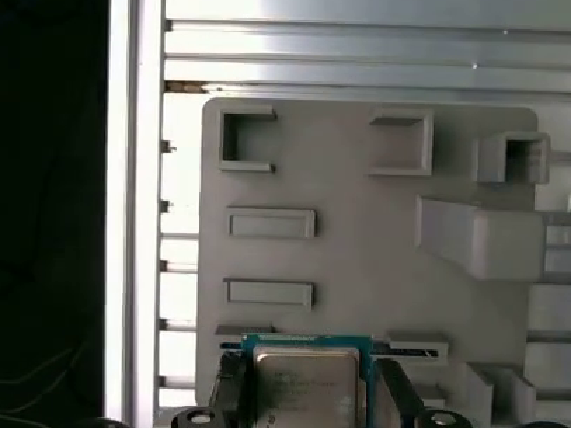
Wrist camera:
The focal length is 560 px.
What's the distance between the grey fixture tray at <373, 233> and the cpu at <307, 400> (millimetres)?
Roughly 215 mm.

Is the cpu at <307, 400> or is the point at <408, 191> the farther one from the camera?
The point at <408, 191>.

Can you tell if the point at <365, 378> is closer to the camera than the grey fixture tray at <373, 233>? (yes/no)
Yes.

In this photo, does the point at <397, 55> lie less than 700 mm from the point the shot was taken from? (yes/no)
Yes.

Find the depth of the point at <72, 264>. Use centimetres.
Roughly 122.1 cm.

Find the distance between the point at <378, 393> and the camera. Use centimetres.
Roughly 14.7 cm.

